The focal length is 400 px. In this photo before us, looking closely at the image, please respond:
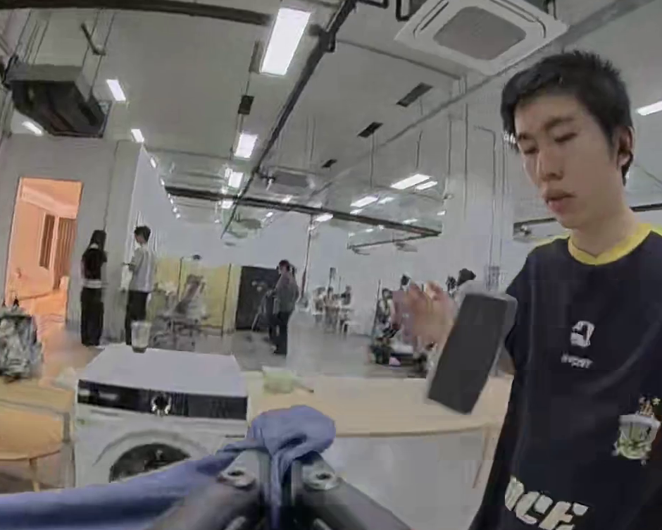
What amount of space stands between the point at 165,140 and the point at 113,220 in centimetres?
296.0

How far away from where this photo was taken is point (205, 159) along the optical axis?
24.301 ft

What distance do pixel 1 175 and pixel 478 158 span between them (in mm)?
7850

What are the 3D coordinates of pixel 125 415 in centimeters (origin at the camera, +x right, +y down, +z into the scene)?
(-65.0, 48.3, 110.3)

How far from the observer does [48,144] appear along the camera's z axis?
16.610 ft

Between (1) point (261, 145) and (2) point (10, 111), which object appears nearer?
(2) point (10, 111)

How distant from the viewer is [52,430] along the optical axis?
1.352 meters

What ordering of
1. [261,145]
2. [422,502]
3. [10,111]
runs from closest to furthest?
[422,502] < [10,111] < [261,145]

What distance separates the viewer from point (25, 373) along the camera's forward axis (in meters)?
1.168

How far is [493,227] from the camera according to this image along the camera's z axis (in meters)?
6.405

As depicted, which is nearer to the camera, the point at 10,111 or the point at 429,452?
the point at 429,452

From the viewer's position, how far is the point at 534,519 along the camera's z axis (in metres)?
0.511

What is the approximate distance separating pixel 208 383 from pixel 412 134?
701.1 centimetres

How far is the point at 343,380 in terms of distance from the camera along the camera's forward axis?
2.062 metres

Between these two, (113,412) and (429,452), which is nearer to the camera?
(113,412)

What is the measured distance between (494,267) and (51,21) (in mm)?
8284

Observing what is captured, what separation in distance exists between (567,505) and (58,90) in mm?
5738

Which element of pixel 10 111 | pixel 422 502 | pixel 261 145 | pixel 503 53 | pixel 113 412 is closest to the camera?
pixel 113 412

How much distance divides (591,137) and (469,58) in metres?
3.158

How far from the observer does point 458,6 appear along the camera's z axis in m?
2.437

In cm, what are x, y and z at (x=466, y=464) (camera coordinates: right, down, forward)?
(116.0, 161.8, 294.1)

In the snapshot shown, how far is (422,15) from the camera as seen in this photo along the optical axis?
2.629 m

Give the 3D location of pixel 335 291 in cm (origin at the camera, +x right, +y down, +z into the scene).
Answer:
(8.9, 48.8, 742.5)
